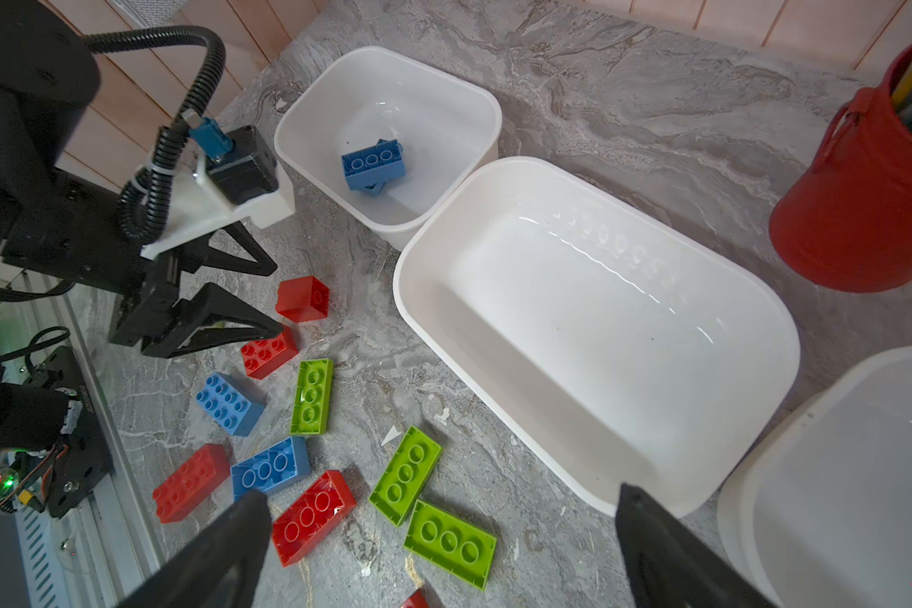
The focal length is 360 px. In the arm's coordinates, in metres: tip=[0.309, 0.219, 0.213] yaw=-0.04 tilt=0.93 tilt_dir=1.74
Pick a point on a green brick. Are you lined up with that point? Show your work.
Green brick: pixel (413, 462)
Spot straight below the gripper: (518, 493)
Gap right in the image ≈ -0.080 m
Gap up in the image ≈ 0.021 m
Image right, in the arm's axes = (cos(yaw), sin(yaw)) = (cos(-0.04), sin(-0.04)) = (0.999, -0.040)
Image up, in the arm's axes = (-sin(yaw), cos(yaw)) = (0.040, 0.999)
Move = gap right · image right + gap up · image up = -0.080 · (0.999, -0.040) + 0.021 · (0.040, 0.999) = (-0.079, 0.024) m
Goal = tip + move = (0.309, 0.219) + (-0.079, 0.024) = (0.230, 0.243) m
Distance to move = √((-0.079)² + 0.024²) = 0.083 m
Lined up (within 0.02 m)? 0.083 ≥ 0.02, so no
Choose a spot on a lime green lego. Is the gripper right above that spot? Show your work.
Lime green lego: pixel (310, 413)
Spot straight below the gripper: (518, 493)
Gap right in the image ≈ -0.186 m
Gap up in the image ≈ 0.062 m
Image right, in the arm's axes = (cos(yaw), sin(yaw)) = (cos(-0.04), sin(-0.04)) = (0.999, -0.040)
Image up, in the arm's axes = (-sin(yaw), cos(yaw)) = (0.040, 0.999)
Move = gap right · image right + gap up · image up = -0.186 · (0.999, -0.040) + 0.062 · (0.040, 0.999) = (-0.183, 0.069) m
Goal = tip + move = (0.309, 0.219) + (-0.183, 0.069) = (0.126, 0.288) m
Distance to move = √((-0.183)² + 0.069²) = 0.196 m
Lined up (within 0.02 m)? 0.196 ≥ 0.02, so no
